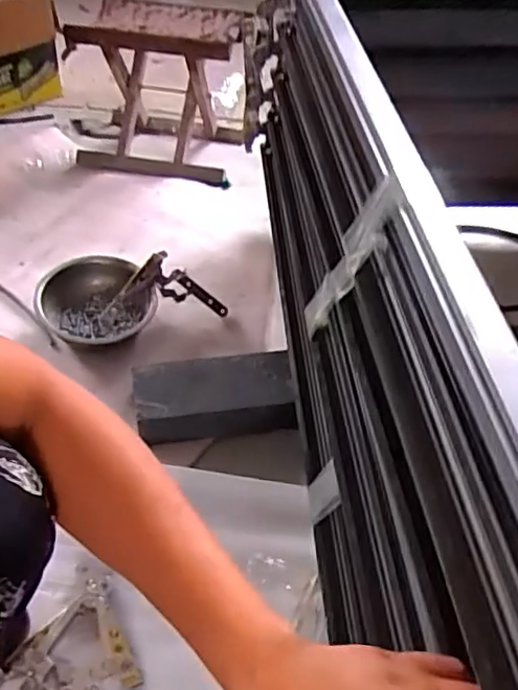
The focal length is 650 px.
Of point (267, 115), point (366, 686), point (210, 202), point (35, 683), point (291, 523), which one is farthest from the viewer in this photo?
point (210, 202)

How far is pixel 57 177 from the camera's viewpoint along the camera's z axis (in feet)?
4.324

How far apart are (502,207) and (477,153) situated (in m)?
0.151

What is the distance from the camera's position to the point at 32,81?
1559 mm

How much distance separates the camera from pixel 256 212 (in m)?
1.319

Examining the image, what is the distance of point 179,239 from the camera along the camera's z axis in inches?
48.18

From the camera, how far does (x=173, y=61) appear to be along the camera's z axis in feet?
6.008

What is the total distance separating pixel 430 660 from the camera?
372mm

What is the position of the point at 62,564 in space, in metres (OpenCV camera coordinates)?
(-0.224, 0.249, 0.710)

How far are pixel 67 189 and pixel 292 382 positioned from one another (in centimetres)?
67.2

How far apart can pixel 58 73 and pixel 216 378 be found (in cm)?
108.7

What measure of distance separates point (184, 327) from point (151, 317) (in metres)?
0.055

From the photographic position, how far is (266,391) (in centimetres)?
88.6

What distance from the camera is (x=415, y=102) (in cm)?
109.8

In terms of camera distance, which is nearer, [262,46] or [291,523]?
[291,523]

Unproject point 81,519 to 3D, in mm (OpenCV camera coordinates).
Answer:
(-106, 104, 376)

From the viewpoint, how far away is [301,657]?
357 millimetres

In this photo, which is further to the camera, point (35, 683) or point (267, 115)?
point (267, 115)

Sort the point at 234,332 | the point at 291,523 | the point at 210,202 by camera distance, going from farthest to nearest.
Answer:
the point at 210,202, the point at 234,332, the point at 291,523

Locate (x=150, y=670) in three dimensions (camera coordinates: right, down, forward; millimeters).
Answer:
(-116, 347, 661)

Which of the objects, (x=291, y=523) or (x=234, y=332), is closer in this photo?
(x=291, y=523)

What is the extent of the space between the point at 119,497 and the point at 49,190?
1060 mm

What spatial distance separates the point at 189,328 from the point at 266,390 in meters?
0.196
